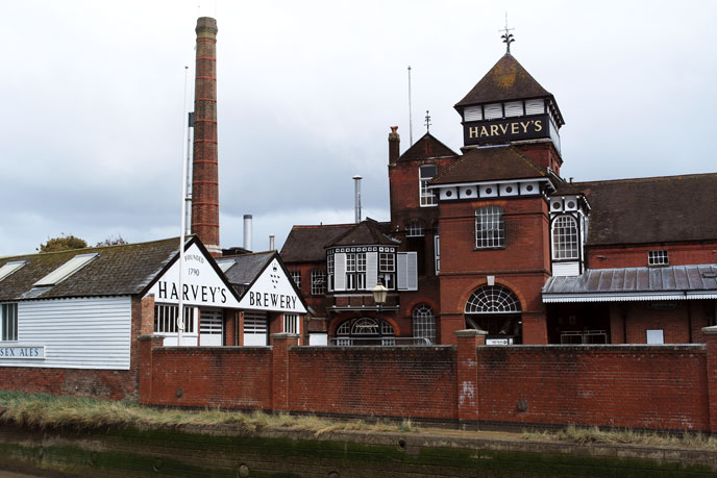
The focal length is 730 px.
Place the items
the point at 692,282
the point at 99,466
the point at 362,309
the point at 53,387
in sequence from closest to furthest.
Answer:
the point at 99,466 < the point at 53,387 < the point at 692,282 < the point at 362,309

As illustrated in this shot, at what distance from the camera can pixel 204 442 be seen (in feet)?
54.8

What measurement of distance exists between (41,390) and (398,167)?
65.4ft

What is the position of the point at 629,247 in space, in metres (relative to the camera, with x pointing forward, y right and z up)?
(30.36, 11.34, -0.35)

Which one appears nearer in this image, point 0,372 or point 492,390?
point 492,390

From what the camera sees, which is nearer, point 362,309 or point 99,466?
point 99,466

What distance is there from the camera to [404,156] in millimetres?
35938

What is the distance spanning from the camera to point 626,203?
107 feet

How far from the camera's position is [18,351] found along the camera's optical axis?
881 inches

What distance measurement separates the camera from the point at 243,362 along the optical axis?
59.4ft

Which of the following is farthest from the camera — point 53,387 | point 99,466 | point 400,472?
point 53,387

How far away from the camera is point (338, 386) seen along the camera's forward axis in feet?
55.1

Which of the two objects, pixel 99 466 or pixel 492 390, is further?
pixel 99 466

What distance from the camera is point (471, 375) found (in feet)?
50.9

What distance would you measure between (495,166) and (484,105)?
463 cm

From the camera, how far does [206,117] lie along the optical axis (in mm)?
33500

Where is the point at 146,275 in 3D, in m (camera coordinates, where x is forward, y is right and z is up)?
(20.77, -6.06, -1.04)

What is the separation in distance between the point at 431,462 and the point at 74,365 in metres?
11.9

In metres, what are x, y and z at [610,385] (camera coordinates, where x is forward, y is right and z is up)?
(14.29, 4.95, -2.89)

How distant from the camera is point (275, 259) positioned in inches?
1091

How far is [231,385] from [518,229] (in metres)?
13.7

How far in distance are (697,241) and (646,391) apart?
1752 cm

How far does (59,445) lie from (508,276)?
16.4m
